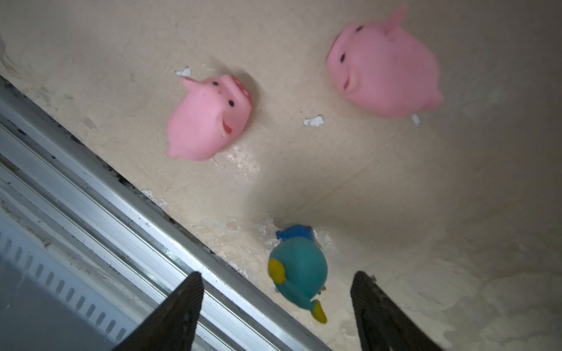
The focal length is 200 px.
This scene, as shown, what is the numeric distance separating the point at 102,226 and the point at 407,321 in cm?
20.4

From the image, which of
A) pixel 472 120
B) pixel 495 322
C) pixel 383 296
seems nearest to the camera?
pixel 383 296

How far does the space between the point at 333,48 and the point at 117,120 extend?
13.8 cm

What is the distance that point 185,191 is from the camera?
0.441 ft

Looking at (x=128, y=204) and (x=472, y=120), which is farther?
(x=128, y=204)

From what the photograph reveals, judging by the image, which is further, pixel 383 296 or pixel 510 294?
pixel 510 294

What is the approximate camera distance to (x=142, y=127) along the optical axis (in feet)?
0.420

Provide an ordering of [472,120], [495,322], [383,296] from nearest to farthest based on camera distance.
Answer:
[383,296], [472,120], [495,322]

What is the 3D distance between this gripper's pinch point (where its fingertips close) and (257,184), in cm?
5.5

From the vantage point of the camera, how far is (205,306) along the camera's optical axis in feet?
0.524

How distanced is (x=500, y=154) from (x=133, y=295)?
0.266 m

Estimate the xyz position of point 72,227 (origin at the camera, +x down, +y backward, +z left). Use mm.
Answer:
(42, -161, 167)

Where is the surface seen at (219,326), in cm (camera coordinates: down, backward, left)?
(11.8, -16.2, 4.7)

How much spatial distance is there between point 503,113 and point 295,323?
17.6cm

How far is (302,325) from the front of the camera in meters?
0.153

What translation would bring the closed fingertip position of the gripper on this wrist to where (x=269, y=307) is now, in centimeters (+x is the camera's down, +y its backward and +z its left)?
(4.7, -5.9, 0.5)

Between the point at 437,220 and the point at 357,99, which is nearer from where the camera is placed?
the point at 357,99

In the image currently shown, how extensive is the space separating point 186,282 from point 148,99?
0.104m

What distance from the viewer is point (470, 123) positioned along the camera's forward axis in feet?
0.325

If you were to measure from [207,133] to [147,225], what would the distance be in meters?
0.101

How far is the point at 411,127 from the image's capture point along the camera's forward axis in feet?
0.340

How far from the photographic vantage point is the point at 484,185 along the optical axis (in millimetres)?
105

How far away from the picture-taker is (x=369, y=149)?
0.359 ft

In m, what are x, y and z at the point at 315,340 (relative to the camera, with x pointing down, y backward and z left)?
(0.122, -0.154, -0.029)

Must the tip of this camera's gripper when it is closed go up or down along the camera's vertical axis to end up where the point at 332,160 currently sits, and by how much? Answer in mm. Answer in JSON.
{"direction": "up", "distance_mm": 57}

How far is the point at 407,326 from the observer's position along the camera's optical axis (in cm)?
6.3

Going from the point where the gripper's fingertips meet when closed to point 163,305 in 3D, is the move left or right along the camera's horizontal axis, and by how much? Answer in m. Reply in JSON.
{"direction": "left", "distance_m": 0.041}
